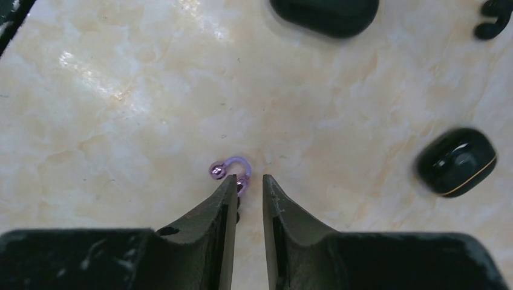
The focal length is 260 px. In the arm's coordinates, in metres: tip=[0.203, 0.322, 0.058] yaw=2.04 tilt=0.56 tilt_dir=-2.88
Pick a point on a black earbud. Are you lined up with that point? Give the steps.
Black earbud: pixel (487, 29)
Spot straight below the gripper: (242, 155)
Error right in the image ~ 0.165 m
Error up in the image ~ 0.088 m
Image right, in the arm's axes = (cos(yaw), sin(yaw)) = (cos(2.04), sin(2.04)) = (-0.452, 0.892)
Image up, in the arm's axes = (-sin(yaw), cos(yaw)) = (-0.892, -0.452)
Move = error right * image right + error up * image up = 0.165 * (-0.452, 0.892) + 0.088 * (-0.892, -0.452) = (-0.153, 0.107) m
Goal = tip + move = (0.203, 0.322) + (-0.153, 0.107) = (0.050, 0.429) m
Length of the move = sqrt((-0.153)**2 + 0.107**2) = 0.187 m
Lined up (within 0.02 m)? 0.187 >= 0.02, so no
